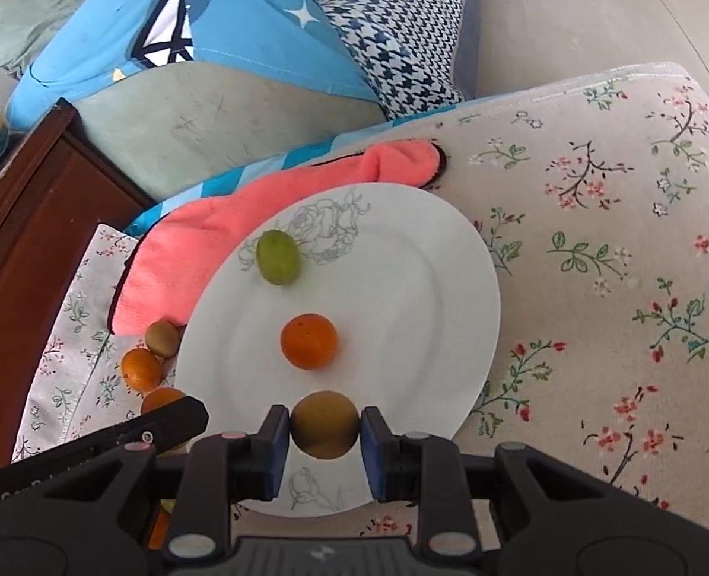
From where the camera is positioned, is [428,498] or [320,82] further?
[320,82]

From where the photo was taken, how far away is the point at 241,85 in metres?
0.350

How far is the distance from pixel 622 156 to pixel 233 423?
28.0cm

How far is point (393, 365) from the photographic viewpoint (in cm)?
21.7

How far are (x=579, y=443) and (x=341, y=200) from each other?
8.05 inches

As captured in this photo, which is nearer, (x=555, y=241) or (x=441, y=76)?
(x=555, y=241)

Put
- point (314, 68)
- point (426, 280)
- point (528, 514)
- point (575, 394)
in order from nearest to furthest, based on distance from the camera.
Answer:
1. point (528, 514)
2. point (575, 394)
3. point (426, 280)
4. point (314, 68)

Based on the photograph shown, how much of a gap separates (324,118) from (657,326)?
0.311 m

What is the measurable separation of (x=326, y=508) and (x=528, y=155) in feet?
0.767

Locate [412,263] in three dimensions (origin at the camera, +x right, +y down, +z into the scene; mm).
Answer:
(32, -14, 245)

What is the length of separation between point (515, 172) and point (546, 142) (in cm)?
3.3

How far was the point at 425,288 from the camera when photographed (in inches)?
9.13

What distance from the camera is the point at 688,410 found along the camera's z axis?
0.467 feet

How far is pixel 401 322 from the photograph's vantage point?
0.752 ft

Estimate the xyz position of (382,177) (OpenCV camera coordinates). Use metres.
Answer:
(0.019, -0.074, 0.288)

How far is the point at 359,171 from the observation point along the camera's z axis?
29.3 centimetres

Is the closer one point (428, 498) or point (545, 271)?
point (428, 498)

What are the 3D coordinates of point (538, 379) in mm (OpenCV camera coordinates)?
(84, 40, 185)

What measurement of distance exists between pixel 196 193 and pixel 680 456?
47.2 cm

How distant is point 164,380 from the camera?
1.006ft

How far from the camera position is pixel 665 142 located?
210 millimetres

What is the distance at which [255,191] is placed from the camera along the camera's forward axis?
331mm

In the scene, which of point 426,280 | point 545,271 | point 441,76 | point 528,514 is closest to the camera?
point 528,514
